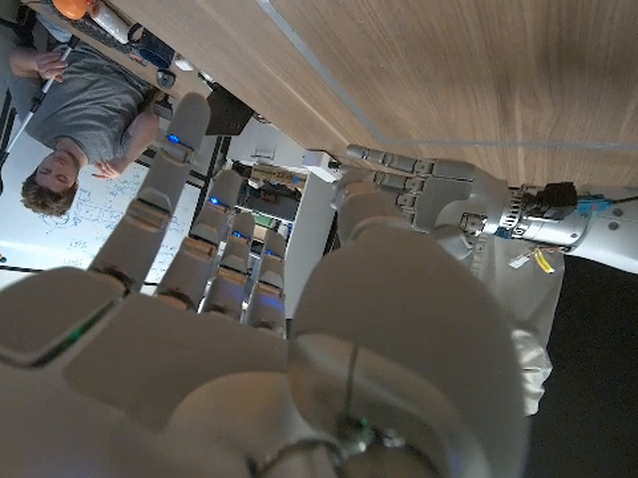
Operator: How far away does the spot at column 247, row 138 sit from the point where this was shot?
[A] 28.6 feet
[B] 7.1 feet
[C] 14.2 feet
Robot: [B] 7.1 feet
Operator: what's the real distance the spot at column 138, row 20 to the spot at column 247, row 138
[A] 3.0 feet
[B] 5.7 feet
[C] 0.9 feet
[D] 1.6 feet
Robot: [B] 5.7 feet
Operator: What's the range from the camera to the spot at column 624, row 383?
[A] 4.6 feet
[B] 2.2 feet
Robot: [A] 4.6 feet
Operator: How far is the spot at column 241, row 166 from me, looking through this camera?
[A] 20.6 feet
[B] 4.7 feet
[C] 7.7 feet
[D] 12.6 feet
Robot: [C] 7.7 feet
